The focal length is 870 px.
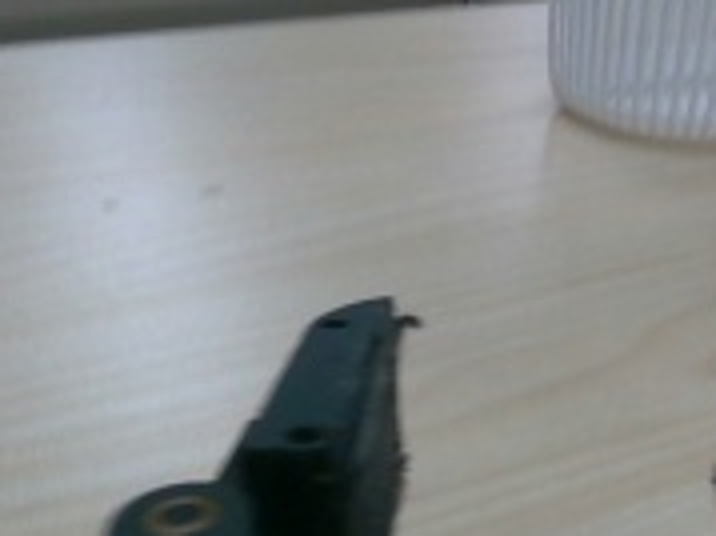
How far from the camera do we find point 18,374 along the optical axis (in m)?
0.233

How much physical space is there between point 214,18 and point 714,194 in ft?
4.575

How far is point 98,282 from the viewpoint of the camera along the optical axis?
0.895 feet

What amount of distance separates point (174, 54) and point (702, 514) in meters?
0.410

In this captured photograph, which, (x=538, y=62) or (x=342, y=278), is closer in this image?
(x=342, y=278)

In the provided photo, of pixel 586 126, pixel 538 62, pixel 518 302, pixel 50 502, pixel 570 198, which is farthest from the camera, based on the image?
pixel 538 62

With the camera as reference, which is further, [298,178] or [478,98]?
[478,98]

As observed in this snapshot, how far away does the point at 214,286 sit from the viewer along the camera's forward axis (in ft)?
0.883

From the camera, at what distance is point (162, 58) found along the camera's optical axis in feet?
1.642

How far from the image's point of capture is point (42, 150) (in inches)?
14.77

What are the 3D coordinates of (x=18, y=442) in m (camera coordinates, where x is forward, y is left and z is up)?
(0.209, 0.075, -0.040)

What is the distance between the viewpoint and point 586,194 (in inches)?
12.90

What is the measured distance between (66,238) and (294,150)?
106 millimetres

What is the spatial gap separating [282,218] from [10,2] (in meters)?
1.361

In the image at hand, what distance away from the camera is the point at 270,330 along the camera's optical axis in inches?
9.67

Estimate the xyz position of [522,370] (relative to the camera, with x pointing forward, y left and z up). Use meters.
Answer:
(0.225, -0.044, -0.027)

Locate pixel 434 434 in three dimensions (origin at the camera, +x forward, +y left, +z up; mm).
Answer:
(204, -19, -39)

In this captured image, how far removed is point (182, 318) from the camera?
253mm

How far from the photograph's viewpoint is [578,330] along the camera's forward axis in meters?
0.240

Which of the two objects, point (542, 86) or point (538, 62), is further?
point (538, 62)

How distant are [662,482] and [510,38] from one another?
1.351 feet

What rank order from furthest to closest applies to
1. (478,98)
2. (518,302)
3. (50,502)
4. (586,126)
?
(478,98) → (586,126) → (518,302) → (50,502)
